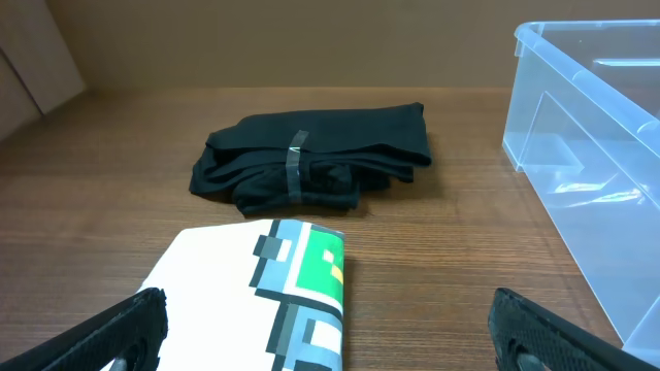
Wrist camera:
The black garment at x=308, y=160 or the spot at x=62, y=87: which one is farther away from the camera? the spot at x=62, y=87
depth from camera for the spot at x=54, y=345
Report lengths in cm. 6 centimeters
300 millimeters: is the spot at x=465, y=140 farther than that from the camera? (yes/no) yes
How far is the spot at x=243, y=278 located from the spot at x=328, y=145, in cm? 17 centimeters
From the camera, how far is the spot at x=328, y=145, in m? 0.35 meters
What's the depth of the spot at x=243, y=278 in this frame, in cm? 23 centimeters
